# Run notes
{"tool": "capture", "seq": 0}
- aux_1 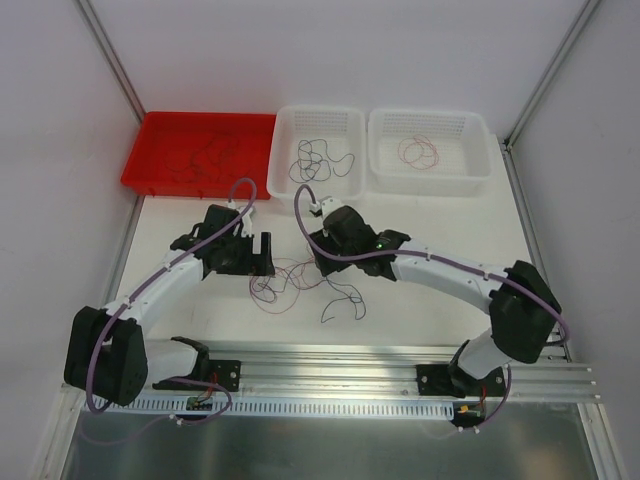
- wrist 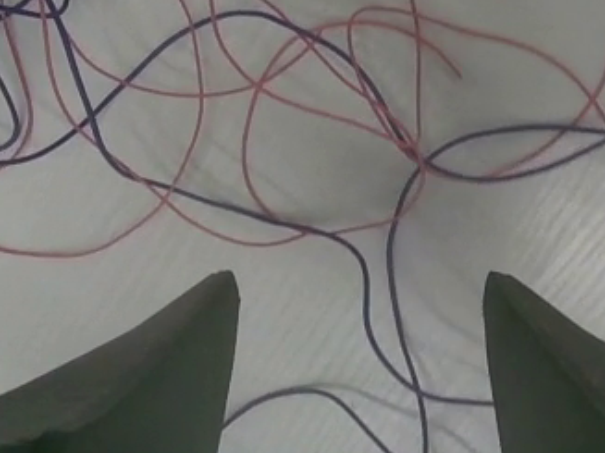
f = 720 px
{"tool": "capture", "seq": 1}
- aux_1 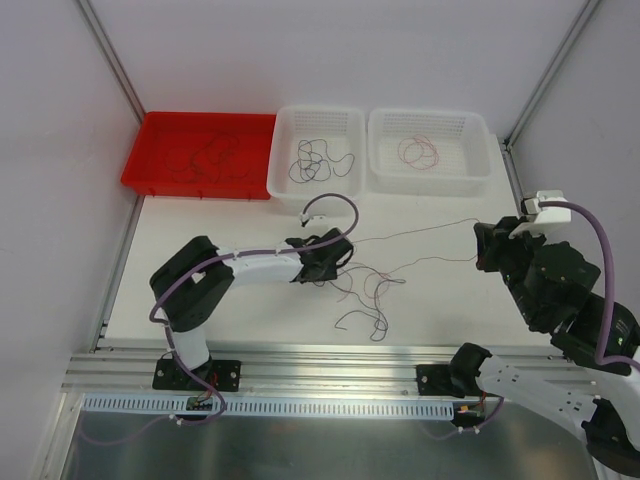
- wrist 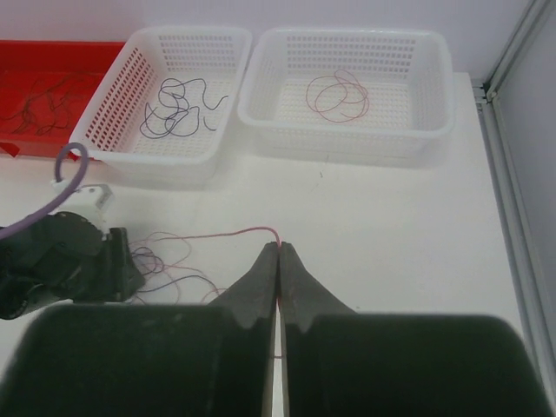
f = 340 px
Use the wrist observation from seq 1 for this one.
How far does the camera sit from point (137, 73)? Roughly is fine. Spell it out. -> Seventy-two centimetres
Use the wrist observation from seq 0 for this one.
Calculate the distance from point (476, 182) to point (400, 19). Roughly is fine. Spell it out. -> Six centimetres
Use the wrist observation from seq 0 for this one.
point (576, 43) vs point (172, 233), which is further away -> Point (172, 233)
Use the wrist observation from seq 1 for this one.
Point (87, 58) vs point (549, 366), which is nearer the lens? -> Point (549, 366)
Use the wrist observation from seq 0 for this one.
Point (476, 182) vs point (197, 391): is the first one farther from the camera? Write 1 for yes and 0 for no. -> 1
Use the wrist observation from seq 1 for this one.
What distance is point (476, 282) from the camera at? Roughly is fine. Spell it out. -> Fifty centimetres
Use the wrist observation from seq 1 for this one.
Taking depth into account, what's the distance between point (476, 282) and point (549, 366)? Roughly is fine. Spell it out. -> Fourteen centimetres
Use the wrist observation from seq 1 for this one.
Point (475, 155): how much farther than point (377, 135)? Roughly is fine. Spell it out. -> Nine centimetres
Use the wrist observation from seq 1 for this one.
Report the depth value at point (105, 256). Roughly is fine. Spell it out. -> Forty-three centimetres
